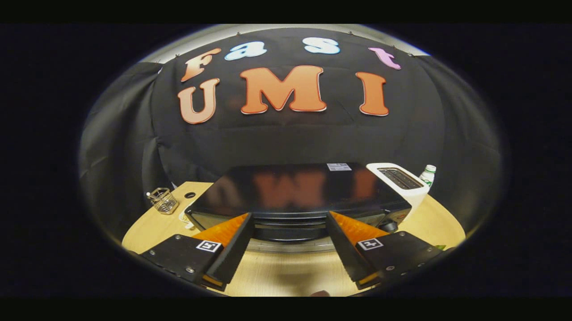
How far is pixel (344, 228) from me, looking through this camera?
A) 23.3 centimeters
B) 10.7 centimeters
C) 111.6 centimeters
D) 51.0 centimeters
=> B
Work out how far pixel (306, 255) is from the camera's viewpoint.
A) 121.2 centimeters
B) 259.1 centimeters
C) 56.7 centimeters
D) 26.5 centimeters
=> D
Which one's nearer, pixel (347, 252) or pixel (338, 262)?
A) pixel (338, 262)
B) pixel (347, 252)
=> B
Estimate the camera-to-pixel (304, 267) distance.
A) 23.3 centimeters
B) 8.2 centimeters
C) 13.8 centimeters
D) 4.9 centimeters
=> A
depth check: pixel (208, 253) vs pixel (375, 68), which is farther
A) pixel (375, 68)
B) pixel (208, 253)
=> A
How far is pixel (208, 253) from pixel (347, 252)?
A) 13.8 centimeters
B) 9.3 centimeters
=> B
